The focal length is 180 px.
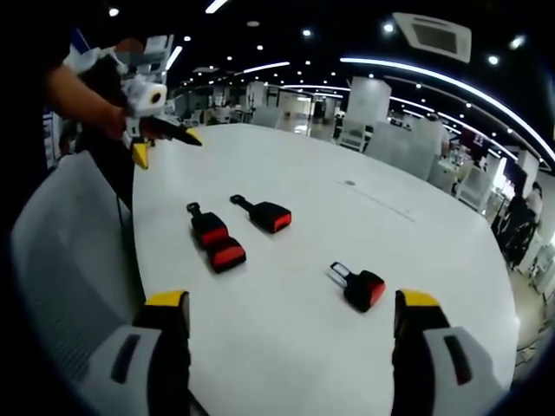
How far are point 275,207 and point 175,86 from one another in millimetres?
7044

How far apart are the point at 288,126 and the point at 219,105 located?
8.441 feet

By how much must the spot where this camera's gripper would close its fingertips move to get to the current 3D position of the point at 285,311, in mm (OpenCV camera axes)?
(-2, 57, 75)

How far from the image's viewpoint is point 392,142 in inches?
36.85

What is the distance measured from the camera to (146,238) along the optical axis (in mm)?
263

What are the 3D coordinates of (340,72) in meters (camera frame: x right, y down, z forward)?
(1.718, -4.295, 4.170)

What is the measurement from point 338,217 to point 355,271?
0.155m

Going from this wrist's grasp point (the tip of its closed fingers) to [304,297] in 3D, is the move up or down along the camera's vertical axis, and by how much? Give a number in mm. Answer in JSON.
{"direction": "down", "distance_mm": 48}

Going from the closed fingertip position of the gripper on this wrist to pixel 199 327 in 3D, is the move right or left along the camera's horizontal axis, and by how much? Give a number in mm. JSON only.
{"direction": "left", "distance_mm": 100}

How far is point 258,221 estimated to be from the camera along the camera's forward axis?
12.95 inches

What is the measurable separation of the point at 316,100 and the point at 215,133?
5648 mm

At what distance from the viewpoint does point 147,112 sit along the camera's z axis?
0.239 m

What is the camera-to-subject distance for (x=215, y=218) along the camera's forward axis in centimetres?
29.1

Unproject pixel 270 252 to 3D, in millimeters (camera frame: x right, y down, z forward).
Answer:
(-20, 62, 284)

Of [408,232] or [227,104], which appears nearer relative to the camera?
[408,232]

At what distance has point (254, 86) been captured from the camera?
525.7cm

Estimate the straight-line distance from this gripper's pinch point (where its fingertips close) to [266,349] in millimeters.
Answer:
92

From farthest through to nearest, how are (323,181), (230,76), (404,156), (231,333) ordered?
(230,76) → (404,156) → (323,181) → (231,333)

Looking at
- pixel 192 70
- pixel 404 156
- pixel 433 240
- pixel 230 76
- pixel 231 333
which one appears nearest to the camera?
pixel 231 333

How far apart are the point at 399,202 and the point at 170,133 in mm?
644

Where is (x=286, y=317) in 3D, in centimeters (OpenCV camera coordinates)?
(0.3, 12.3, 19.3)

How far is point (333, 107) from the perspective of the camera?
530.5 centimetres

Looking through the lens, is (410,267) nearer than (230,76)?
Yes

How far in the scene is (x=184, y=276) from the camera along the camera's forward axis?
22.0cm

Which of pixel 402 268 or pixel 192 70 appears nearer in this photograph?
pixel 402 268

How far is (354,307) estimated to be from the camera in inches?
8.24

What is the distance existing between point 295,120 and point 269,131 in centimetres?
505.1
